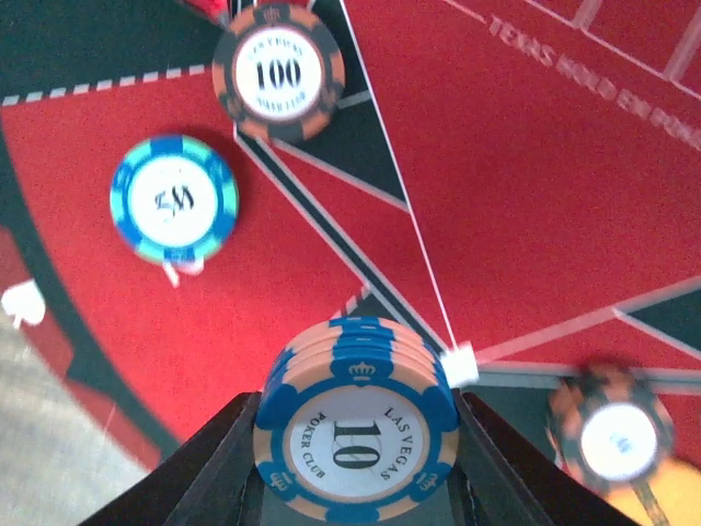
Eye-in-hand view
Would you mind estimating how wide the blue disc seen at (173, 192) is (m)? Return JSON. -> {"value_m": 0.041}
